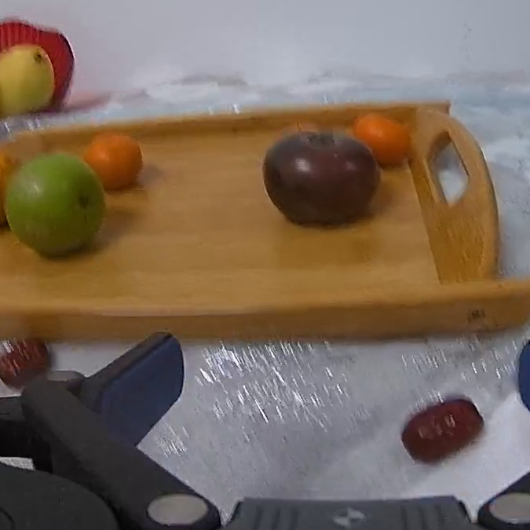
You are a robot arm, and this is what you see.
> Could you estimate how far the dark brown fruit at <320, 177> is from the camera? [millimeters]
312 mm
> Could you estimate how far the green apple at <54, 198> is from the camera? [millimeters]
290 mm
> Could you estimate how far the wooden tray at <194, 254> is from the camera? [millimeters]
314 mm
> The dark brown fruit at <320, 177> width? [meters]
0.064 m
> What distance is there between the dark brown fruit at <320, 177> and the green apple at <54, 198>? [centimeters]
14.7 cm
